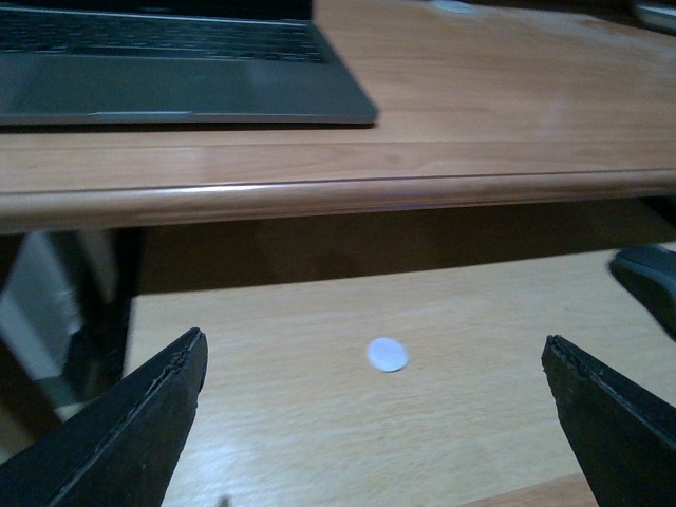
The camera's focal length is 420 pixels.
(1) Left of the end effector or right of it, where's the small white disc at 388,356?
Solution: right
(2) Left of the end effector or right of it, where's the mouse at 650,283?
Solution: right
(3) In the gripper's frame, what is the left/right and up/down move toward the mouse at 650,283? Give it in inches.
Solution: 9.3 inches to the right; 4.3 inches down
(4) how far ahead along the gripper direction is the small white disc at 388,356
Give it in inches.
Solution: about 4.8 inches
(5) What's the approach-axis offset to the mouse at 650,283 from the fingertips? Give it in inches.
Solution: about 7.7 inches
